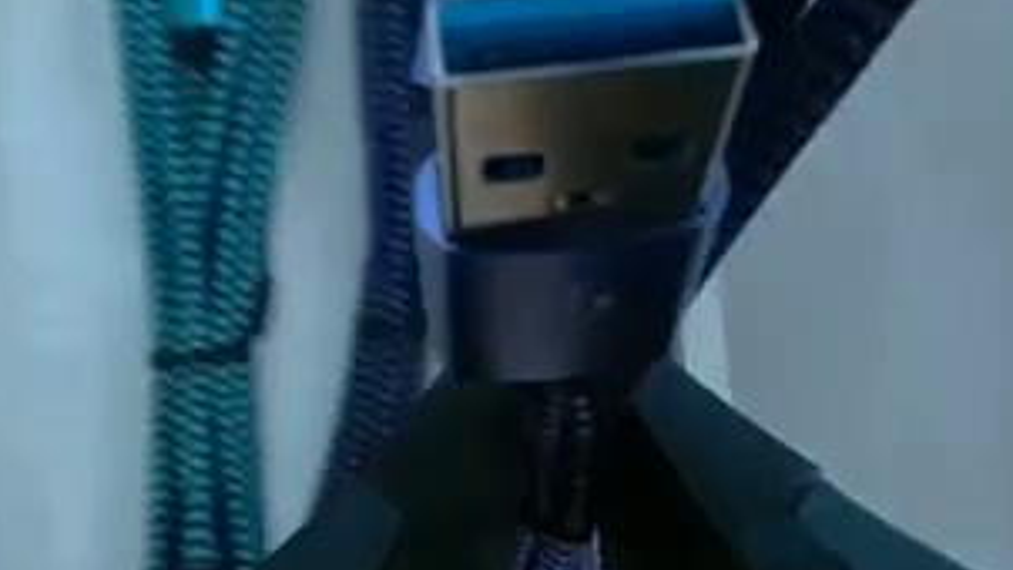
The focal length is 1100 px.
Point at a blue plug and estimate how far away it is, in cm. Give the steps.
Location: (595, 88)
Edges: (438, 124), (738, 93)
Size in pixels = sqrt((738 - 438)^2 + (124 - 93)^2) = 302 px
Real size: about 1.8 cm
Depth = focal length * real size / size in pixels = 1100 * 1.8 / 302 = 6.6 cm
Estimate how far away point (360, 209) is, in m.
0.171
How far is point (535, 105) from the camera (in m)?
0.063
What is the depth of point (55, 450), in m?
0.166
